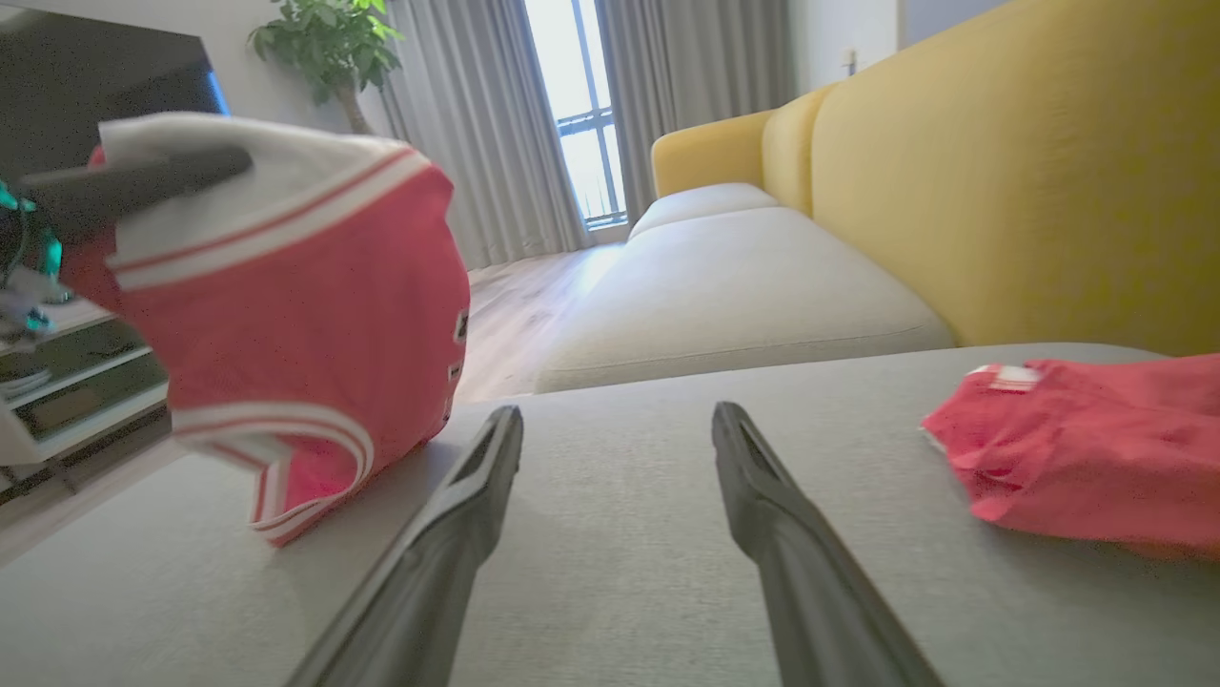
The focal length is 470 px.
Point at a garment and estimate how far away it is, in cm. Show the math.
Position in the image: (294, 316)
Endpoints: (157, 357), (429, 160)
Apparent span = sqrt((429 - 157)^2 + (357 - 160)^2) = 336 px
Physical span: about 16.5 cm
Depth = focal length * physical span / apparent span = 470 * 16.5 / 336 = 23.1 cm
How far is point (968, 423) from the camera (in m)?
0.253
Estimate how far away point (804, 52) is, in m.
2.636
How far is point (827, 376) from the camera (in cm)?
40.1
